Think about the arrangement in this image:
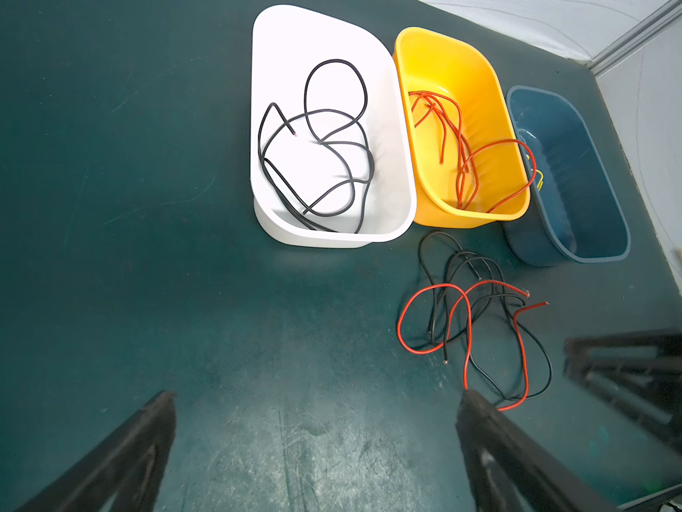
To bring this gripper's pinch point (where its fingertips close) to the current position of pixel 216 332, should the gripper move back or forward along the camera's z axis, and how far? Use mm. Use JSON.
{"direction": "forward", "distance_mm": 153}

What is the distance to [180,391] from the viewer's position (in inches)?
8.91

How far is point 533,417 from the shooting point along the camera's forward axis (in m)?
0.36

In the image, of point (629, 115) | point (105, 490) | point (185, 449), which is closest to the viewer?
point (105, 490)

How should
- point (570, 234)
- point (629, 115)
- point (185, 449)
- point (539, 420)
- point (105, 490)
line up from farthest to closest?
point (629, 115), point (570, 234), point (539, 420), point (185, 449), point (105, 490)

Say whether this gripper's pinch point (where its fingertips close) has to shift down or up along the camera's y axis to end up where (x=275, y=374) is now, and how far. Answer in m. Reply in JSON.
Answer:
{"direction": "down", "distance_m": 0.053}

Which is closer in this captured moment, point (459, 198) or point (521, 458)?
point (521, 458)

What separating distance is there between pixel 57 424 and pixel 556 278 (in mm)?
583

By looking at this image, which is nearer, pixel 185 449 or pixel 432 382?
pixel 185 449

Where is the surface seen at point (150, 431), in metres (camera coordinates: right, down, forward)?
(-0.054, 0.047, 0.077)

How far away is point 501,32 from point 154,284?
2.471 ft

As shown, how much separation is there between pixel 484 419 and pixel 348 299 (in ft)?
0.73

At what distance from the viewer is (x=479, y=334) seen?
0.36m

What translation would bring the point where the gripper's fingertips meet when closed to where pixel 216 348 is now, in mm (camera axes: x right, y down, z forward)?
(-101, 28, 149)

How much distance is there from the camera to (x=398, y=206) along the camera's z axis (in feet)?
0.98

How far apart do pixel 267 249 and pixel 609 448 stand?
0.49m

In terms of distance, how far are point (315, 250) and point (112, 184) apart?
200 millimetres

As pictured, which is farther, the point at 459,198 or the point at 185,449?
the point at 459,198

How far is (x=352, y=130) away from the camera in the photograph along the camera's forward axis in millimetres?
361

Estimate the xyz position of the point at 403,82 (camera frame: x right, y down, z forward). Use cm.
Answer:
(6.9, -18.6, 33.0)

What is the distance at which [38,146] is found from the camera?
0.734 ft

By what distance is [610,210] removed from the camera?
44.2 cm

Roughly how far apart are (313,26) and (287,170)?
15.4 cm

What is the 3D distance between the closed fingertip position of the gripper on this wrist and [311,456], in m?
0.20

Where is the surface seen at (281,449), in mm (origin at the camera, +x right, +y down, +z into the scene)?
(-53, 156, 247)

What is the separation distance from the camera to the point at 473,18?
567 millimetres

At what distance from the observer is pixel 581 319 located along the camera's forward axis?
445 mm
